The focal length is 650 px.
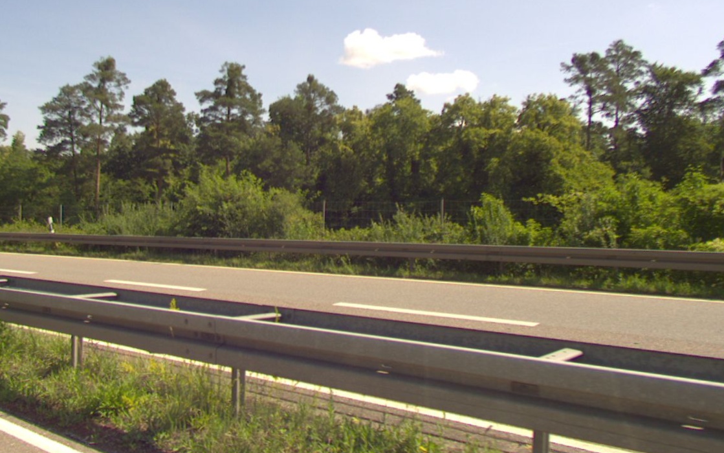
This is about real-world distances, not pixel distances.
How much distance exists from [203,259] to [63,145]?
60.5 meters

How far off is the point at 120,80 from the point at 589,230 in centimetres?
7031

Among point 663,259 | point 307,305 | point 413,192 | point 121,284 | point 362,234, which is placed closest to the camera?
point 307,305

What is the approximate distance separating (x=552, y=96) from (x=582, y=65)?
711 inches

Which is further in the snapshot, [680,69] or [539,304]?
[680,69]

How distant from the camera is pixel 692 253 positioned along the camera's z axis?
1150cm

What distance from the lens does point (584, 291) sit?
458 inches

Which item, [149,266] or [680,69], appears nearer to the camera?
[149,266]

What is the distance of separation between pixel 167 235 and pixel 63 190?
5528 cm

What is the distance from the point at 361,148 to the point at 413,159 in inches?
210

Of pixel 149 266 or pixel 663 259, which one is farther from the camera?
pixel 149 266

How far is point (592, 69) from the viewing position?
74.3m

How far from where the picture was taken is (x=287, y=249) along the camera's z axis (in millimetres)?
15919

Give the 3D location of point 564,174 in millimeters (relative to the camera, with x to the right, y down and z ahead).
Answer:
(15570, -4064, 54414)

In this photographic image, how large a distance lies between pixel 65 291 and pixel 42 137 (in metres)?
66.4

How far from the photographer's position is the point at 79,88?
226 feet

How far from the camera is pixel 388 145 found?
198 feet

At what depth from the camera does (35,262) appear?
18.7 meters

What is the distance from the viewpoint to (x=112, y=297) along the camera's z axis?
423 inches

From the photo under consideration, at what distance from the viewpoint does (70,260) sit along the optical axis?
18.9 metres

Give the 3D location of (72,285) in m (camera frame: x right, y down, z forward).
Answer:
(-5.91, 1.20, 12.50)

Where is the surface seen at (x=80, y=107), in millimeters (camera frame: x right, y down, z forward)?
(-34107, -14073, 73773)

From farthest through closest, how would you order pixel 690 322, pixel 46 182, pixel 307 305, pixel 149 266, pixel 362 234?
pixel 46 182, pixel 149 266, pixel 362 234, pixel 307 305, pixel 690 322
